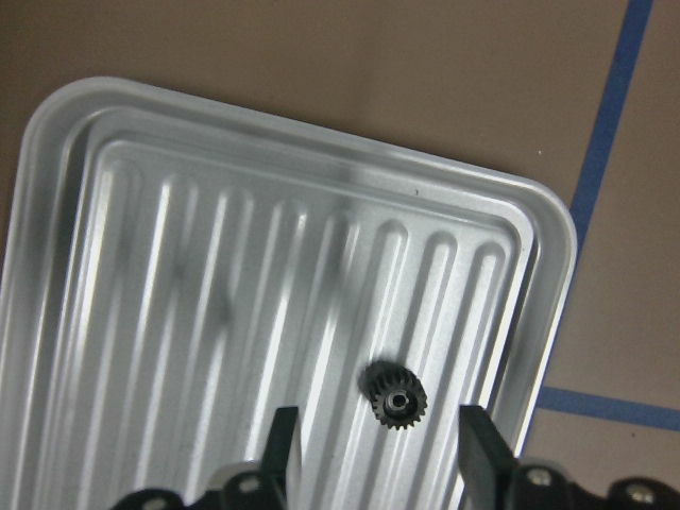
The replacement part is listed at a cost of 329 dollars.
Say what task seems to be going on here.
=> The gripper seems to be picking up or placing a small gear in the tray.
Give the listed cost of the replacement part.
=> The replacement part costs 329 dollars.
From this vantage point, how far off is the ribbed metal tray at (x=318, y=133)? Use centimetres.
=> The ribbed metal tray at (x=318, y=133) sits about 17.8 cm away.
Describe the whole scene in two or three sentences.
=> A silver tray with rounded corners and raised ribs rests on a brown surface marked with blue lines. A small, dark toothed gear is inside the tray. The two black fingers of a gripper reach in from the bottom edge of the photo.
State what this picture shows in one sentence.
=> A small dark gear sits in a ribbed silver metal tray on a brown surface, with two dark gripper fingers at the bottom of the view.
